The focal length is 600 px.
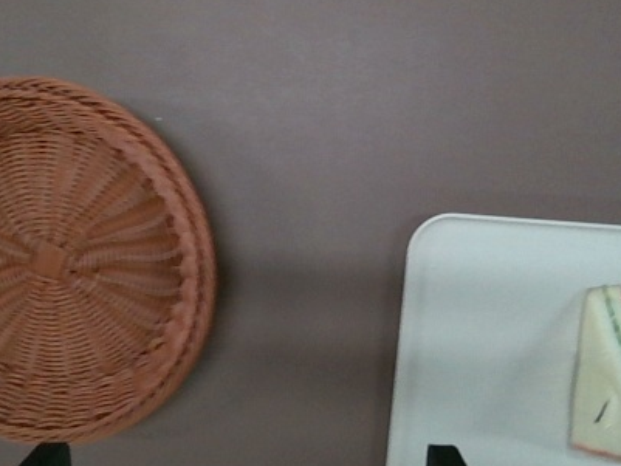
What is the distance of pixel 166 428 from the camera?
0.530 m

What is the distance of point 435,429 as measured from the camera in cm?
51.7

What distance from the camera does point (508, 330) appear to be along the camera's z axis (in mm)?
504

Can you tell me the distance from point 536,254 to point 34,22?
455mm

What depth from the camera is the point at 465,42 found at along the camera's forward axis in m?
0.481

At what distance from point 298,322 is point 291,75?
20.6 cm

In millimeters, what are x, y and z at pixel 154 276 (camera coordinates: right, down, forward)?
(-132, 37, 502)

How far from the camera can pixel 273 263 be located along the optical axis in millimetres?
508

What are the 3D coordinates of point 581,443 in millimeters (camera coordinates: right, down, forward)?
(225, 175, 494)

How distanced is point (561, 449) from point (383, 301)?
0.203 metres

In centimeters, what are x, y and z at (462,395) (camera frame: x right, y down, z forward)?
(13.0, 14.0, 51.3)

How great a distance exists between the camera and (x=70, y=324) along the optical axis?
511 millimetres

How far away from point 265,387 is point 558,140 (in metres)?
0.319

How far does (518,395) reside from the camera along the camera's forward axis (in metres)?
0.510

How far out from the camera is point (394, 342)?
0.512 metres

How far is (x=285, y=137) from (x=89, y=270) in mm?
201

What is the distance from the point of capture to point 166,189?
46.4 centimetres

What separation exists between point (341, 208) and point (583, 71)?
0.713ft
